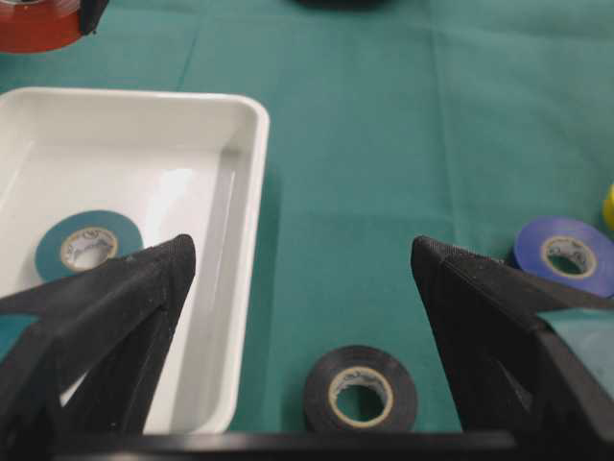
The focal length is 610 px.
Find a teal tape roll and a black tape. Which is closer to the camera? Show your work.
Teal tape roll: pixel (90, 237), depth: about 43.6 cm
Black tape: pixel (352, 365), depth: about 37.3 cm
Compare the depths: 37.3 < 43.6
Closer: black tape
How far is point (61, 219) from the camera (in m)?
0.464
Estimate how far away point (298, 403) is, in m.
0.375
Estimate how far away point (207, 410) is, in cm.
36.1
